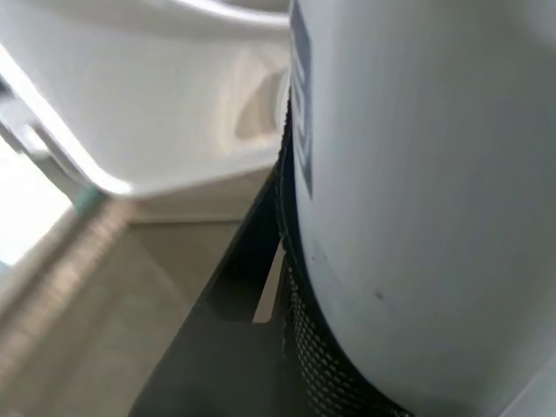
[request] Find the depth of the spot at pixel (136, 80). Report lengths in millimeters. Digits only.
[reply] 307
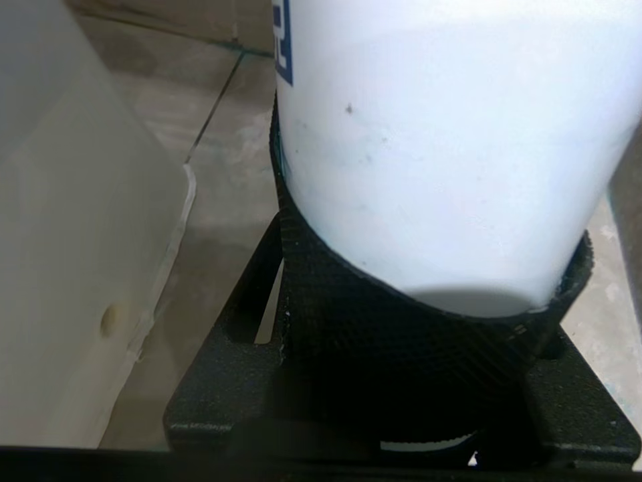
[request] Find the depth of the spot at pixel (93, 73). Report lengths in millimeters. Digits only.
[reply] 178
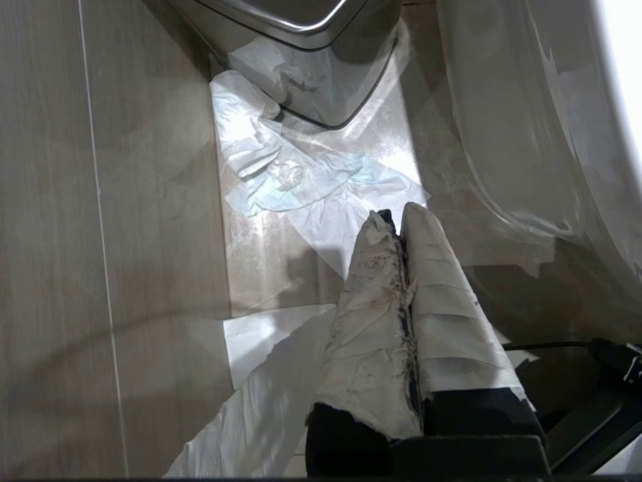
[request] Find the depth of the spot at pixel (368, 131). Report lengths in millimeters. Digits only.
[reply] 633
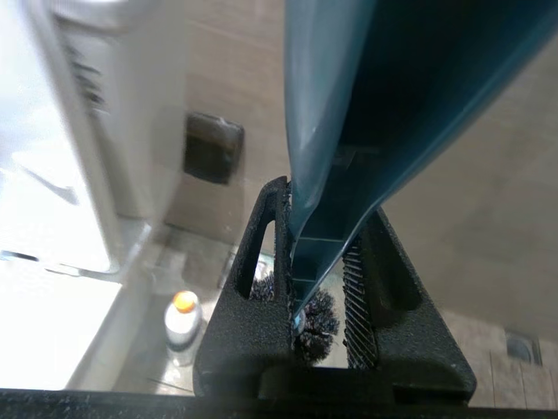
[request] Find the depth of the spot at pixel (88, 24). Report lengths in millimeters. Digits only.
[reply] 256
